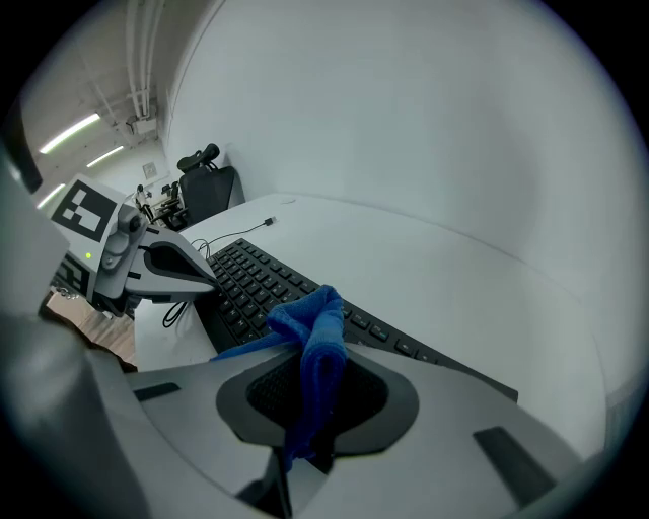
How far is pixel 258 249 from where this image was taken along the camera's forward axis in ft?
0.80

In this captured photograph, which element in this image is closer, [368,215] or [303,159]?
[368,215]

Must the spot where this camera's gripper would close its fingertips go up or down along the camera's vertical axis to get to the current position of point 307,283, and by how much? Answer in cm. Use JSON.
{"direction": "up", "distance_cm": 3.0}

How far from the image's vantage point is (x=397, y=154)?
307 mm

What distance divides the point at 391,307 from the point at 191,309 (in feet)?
0.91

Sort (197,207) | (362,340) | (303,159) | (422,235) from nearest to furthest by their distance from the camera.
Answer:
(362,340)
(422,235)
(303,159)
(197,207)

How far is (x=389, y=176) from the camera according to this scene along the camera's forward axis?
349mm

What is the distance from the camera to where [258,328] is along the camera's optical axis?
0.14 meters

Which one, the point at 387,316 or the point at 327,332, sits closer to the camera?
the point at 327,332

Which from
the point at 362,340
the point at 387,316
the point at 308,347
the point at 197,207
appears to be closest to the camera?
the point at 308,347

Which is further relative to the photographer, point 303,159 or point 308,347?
point 303,159

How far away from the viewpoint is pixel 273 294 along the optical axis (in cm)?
17.1

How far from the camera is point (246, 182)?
2.639 feet

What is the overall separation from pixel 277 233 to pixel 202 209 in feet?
3.24

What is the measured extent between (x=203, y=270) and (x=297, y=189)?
526 millimetres

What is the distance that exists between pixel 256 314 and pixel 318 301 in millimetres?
75

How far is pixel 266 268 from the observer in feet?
0.68

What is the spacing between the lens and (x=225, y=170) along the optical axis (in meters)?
0.81

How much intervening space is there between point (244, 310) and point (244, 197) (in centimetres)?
98.5

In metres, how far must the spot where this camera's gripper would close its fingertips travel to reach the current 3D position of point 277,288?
0.09

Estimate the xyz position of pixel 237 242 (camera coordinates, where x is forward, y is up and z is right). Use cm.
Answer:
(26.2, 4.0, -15.8)

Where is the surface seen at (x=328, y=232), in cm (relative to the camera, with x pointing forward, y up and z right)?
(31.9, 6.7, 1.1)

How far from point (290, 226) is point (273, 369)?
0.33 metres

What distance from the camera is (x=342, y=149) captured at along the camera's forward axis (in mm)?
385

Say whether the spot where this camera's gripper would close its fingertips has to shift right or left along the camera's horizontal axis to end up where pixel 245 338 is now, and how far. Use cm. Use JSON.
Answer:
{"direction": "left", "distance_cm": 6.8}

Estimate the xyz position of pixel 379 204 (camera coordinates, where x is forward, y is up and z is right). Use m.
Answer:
(0.412, 0.174, 0.164)

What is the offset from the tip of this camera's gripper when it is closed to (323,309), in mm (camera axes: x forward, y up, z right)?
(17, 15, 8)
